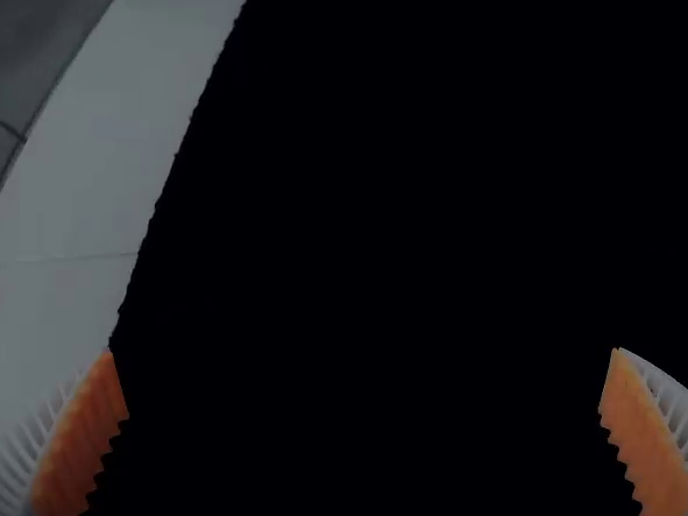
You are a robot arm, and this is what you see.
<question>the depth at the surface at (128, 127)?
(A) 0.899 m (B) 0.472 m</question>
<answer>(B)</answer>
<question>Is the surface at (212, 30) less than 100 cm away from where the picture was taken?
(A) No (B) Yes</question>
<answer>(B)</answer>
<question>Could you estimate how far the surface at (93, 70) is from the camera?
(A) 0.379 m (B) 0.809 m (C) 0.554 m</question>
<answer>(C)</answer>
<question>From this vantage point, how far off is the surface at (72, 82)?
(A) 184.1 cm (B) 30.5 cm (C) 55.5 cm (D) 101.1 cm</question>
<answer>(C)</answer>
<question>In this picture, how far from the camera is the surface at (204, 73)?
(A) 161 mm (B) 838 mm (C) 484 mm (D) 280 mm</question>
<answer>(C)</answer>
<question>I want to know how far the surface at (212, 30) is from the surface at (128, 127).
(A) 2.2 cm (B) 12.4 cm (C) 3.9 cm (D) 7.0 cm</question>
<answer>(B)</answer>
